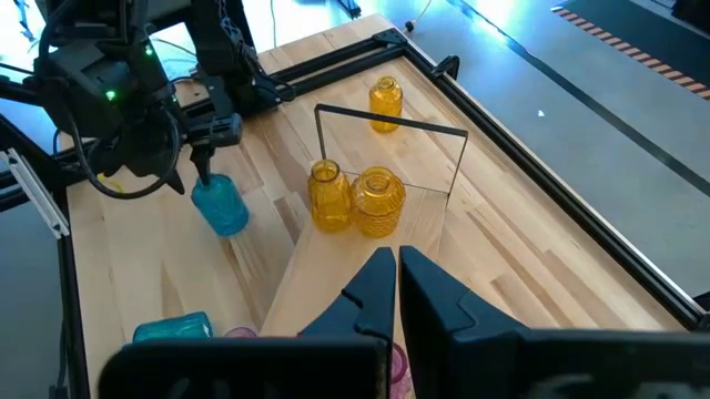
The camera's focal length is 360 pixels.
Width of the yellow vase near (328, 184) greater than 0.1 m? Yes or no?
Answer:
no
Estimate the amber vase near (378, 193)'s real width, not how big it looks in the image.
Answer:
roughly 0.064 m
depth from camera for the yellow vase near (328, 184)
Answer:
Looks like 0.452 m.
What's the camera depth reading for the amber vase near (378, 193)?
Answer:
Close to 0.448 m.
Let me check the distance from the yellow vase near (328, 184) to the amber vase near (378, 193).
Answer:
That's roughly 0.063 m.
